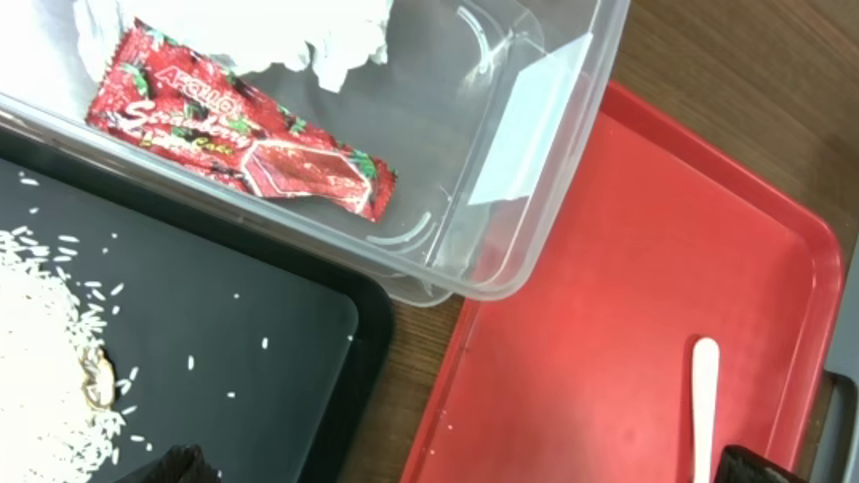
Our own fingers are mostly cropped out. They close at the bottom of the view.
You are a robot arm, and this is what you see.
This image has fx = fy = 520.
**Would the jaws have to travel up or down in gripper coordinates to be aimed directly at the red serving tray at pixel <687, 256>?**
down

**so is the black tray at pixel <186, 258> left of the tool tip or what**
yes

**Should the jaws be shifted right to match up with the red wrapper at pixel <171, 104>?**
no

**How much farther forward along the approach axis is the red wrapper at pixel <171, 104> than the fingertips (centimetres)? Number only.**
17.6

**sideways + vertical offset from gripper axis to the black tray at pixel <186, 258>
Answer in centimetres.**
left by 13.3 / down by 2.3

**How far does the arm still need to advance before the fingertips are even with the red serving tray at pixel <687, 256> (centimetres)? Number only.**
26.8

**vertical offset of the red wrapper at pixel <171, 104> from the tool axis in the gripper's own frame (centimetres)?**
up by 4.5

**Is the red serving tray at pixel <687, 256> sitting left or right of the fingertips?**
right

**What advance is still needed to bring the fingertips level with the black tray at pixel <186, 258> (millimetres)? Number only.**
157

